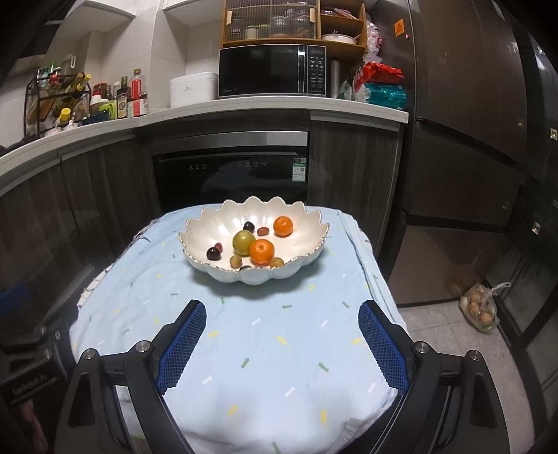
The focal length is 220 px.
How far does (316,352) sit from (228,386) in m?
0.12

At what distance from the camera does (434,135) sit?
495 mm

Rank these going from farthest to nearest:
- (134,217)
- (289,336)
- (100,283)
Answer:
1. (134,217)
2. (100,283)
3. (289,336)

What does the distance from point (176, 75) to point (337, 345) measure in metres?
1.34

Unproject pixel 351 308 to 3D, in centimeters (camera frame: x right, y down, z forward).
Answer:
(10.4, 10.0, 30.5)

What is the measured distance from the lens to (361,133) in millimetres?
608

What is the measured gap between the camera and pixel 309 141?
637 mm

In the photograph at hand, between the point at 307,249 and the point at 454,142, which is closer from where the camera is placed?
the point at 307,249

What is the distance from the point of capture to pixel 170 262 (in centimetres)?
40.1

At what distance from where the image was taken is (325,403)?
0.18 metres

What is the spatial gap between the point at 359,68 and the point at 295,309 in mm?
1008

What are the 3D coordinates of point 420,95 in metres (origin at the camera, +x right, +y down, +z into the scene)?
(0.430, -0.454, 0.449)

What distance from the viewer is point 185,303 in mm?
311

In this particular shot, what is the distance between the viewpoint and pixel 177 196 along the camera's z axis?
0.76 m

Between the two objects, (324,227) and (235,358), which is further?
(324,227)

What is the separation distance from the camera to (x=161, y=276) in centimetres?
36.3

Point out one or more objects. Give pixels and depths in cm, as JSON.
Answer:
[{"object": "white scalloped bowl", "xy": [254, 244], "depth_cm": 38.7}, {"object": "blue-clothed table", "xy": [244, 349], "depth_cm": 24.8}]

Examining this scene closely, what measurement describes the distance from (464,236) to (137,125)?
1.32m
